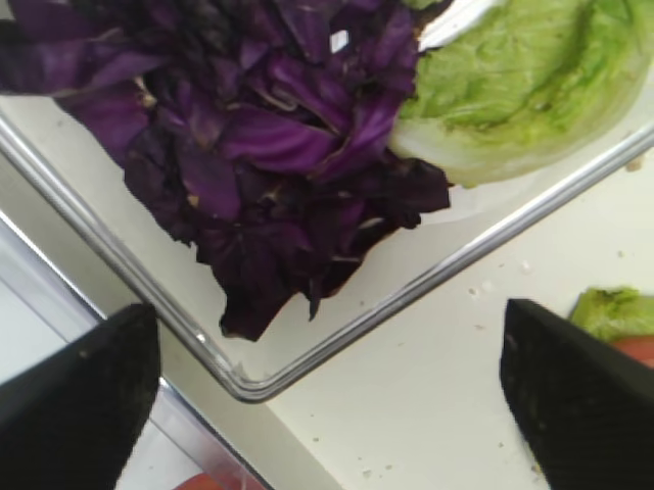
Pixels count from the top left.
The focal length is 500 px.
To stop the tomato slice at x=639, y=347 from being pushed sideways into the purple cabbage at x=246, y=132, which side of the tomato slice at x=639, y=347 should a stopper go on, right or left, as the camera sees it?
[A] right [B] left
[B]
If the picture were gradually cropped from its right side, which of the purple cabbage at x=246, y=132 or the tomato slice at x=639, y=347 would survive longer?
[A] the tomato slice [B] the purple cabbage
[B]
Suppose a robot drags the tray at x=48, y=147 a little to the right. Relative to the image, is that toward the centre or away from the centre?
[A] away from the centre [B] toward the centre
[B]
